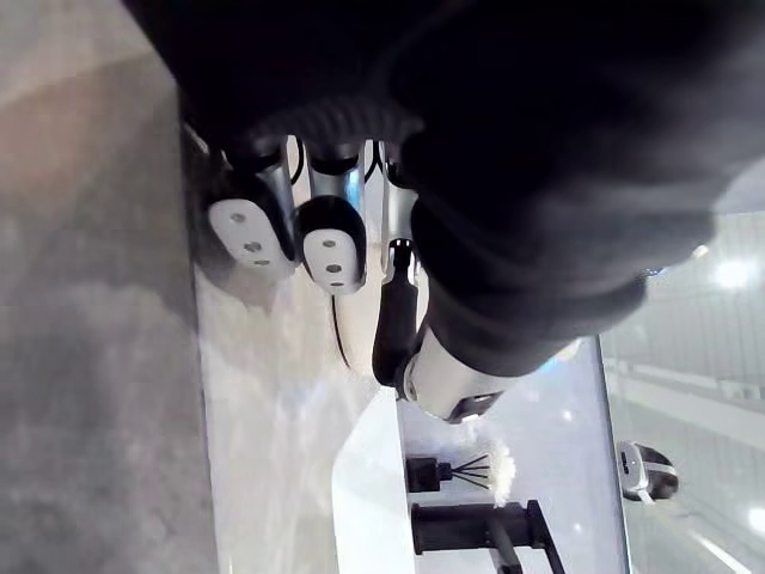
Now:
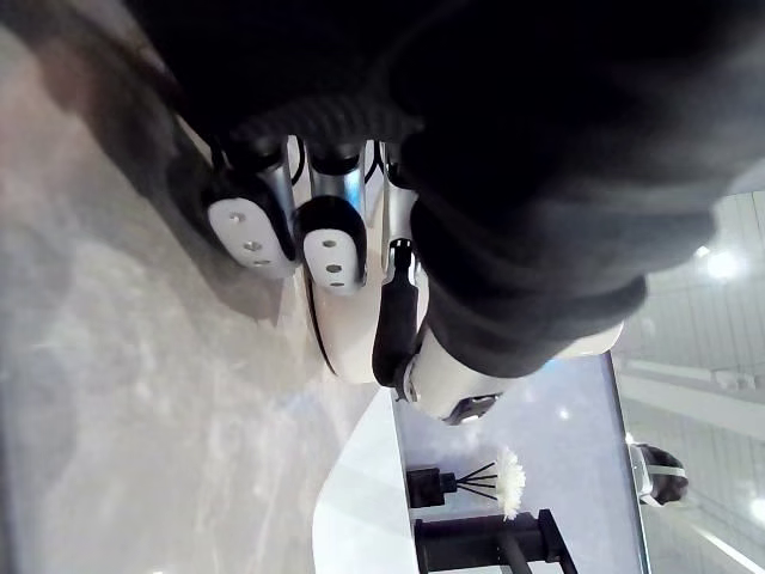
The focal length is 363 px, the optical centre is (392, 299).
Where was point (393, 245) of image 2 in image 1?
on the gripper
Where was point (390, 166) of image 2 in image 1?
on the gripper
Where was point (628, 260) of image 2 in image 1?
on the gripper
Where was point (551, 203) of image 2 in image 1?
on the gripper
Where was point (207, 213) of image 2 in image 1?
on the gripper
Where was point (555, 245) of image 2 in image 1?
on the gripper
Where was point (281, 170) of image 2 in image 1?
on the gripper
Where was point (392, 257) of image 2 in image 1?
on the gripper
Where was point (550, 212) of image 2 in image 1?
on the gripper
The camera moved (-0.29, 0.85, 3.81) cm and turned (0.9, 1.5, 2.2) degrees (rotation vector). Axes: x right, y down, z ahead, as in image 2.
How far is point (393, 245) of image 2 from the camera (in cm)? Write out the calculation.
Match in image 1: it moves with the camera, so can't triangulate
Depth by eye ~ 13.1 cm
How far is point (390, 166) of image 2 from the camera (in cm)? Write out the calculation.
Match in image 1: it moves with the camera, so can't triangulate
Depth by eye ~ 11.3 cm
